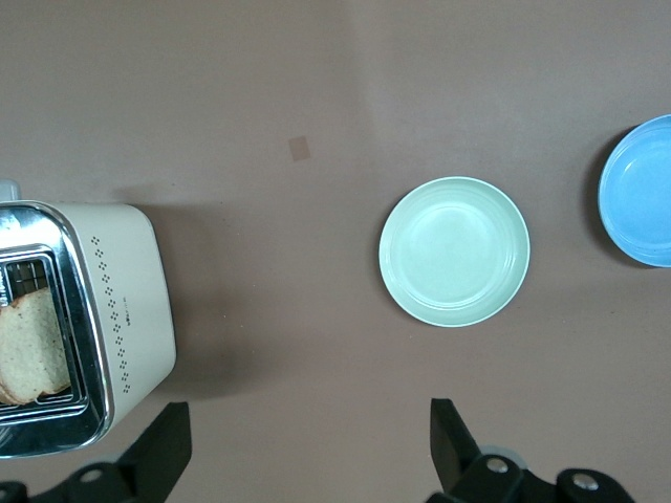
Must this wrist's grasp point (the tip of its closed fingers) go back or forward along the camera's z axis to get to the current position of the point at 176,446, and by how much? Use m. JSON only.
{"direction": "back", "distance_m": 0.027}

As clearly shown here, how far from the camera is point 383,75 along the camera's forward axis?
1.742ft

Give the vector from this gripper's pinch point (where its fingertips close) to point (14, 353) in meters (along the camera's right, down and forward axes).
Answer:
(-0.287, 0.027, 0.204)

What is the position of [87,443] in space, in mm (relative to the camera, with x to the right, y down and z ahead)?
(-249, 186, 399)

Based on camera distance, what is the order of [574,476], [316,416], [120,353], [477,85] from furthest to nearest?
[316,416] > [477,85] > [120,353] > [574,476]

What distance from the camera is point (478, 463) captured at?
0.11 meters

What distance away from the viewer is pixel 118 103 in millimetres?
534

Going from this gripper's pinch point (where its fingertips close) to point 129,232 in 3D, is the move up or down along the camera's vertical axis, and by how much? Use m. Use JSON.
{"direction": "up", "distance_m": 0.091}

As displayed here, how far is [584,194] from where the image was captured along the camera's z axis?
21.52 inches

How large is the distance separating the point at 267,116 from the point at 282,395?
1.269 ft

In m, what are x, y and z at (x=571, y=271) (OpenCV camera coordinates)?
(0.323, 0.022, 0.559)

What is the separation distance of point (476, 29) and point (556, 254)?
1.041 feet

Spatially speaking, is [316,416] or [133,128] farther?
[316,416]

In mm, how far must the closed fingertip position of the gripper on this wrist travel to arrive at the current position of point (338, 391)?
436

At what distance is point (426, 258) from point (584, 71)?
1.053 feet

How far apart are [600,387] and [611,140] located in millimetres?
345

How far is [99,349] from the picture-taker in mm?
390

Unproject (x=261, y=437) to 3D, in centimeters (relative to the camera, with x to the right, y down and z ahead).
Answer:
(-11.2, 26.4, 58.8)

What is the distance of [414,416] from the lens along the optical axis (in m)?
0.58

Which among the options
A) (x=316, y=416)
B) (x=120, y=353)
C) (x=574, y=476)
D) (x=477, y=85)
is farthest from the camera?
(x=316, y=416)

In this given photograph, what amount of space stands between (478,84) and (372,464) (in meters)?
0.55

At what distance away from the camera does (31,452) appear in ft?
1.31

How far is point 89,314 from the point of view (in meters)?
0.38

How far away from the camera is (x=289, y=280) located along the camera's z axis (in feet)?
1.84

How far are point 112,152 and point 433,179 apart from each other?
43.2 centimetres

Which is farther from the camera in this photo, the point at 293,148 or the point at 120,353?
the point at 293,148

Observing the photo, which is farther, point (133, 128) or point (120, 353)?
point (133, 128)
